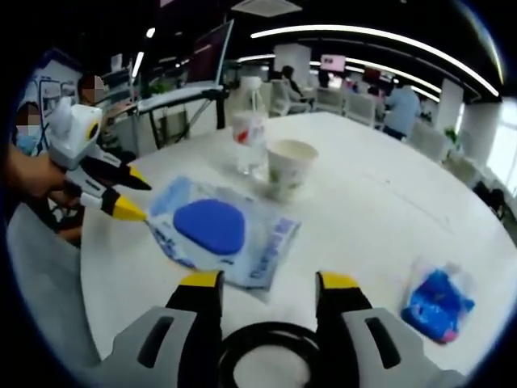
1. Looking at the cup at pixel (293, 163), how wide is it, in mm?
58
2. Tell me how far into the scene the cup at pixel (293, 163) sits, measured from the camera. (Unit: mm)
213
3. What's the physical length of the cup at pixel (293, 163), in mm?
95
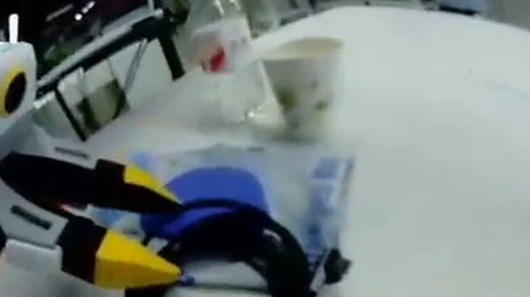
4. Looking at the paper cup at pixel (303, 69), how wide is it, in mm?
55
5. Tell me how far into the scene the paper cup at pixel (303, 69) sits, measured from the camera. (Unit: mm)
204
